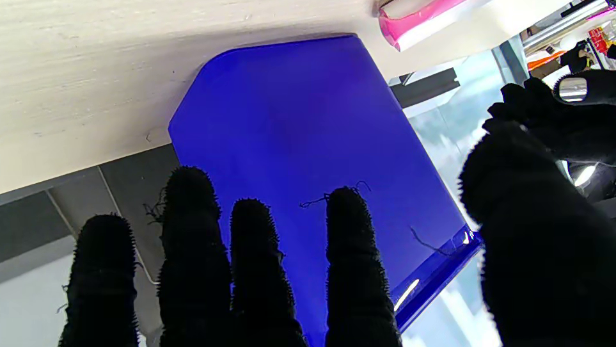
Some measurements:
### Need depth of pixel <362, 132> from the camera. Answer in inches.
Depth: 12.2 inches.

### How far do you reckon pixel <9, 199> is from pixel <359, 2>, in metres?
The distance is about 0.446 metres.

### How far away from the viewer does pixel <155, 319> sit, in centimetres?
Roughly 42.0 centimetres.

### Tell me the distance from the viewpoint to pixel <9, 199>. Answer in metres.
Around 0.401 metres.

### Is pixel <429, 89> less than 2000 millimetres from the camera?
yep

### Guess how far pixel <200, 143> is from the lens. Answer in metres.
0.318 metres.

